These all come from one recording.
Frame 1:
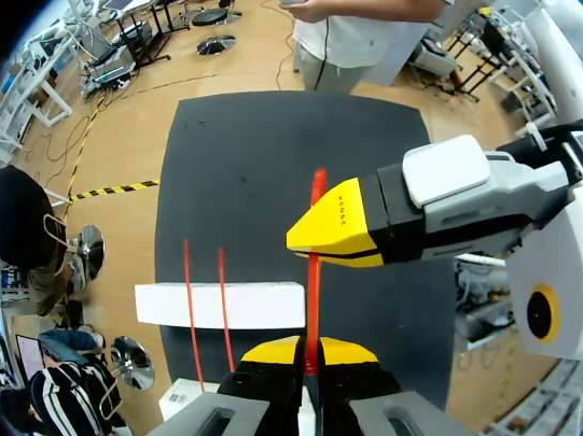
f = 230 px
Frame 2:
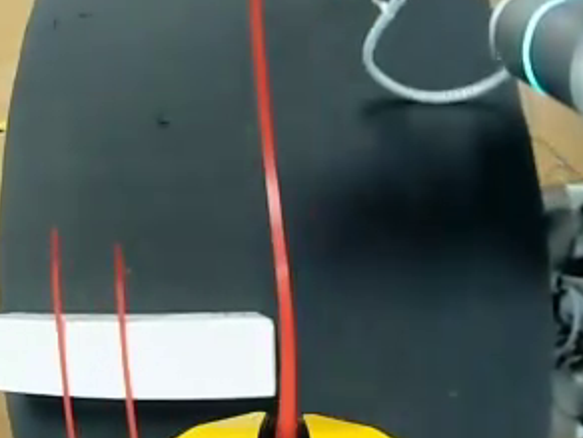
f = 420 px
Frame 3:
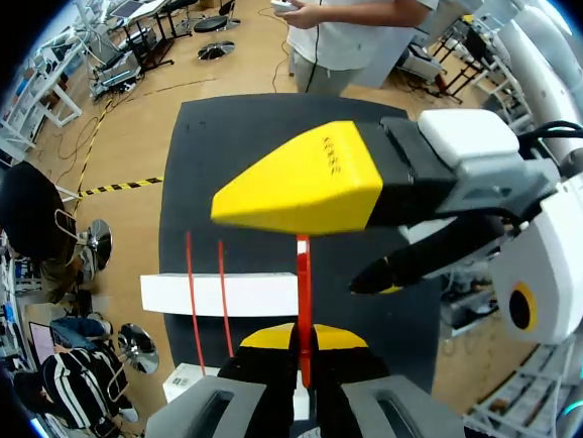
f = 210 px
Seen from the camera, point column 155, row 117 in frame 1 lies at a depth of 53.7 inches.
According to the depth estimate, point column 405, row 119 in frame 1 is 21.3 inches from the camera.
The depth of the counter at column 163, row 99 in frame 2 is 17.8 inches.
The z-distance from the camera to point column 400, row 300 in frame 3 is 17.2 inches.
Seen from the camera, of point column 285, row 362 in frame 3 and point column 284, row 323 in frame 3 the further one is point column 284, row 323 in frame 3.
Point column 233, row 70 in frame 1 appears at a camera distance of 59.0 inches.
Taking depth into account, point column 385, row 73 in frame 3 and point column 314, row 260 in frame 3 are 68.4 inches apart.
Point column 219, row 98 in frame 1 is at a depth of 20.3 inches.
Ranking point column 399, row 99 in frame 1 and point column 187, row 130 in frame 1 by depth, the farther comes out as point column 399, row 99 in frame 1.
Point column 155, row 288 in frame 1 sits 11.9 inches from the camera.
